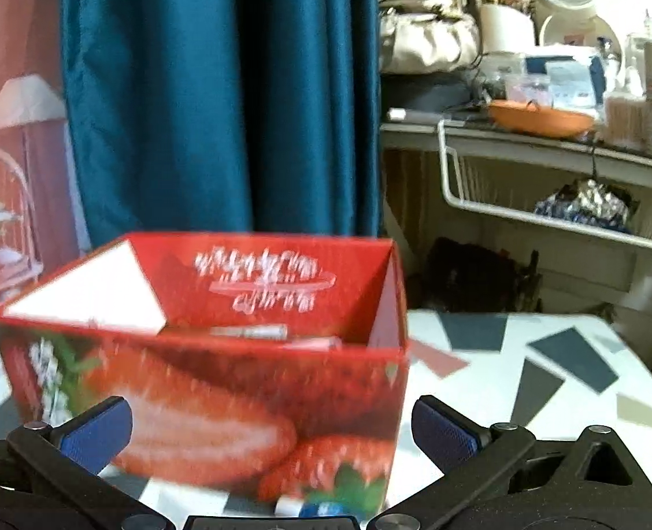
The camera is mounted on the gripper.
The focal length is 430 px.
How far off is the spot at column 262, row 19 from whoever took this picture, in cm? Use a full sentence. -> In this image, the depth of the spot at column 262, row 19 is roughly 48.6 centimeters.
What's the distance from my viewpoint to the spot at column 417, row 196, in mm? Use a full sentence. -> The range from the camera to the spot at column 417, row 196 is 1063 millimeters.
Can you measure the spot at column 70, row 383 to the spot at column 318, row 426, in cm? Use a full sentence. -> Measured point to point, the spot at column 70, row 383 and the spot at column 318, row 426 are 17.5 centimeters apart.
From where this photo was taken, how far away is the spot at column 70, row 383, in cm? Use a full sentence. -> Relative to the camera, the spot at column 70, row 383 sits at a depth of 25.5 centimeters.
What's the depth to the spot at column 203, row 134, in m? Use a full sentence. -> Relative to the camera, the spot at column 203, row 134 sits at a depth of 0.498 meters.
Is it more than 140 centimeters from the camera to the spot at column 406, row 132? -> no
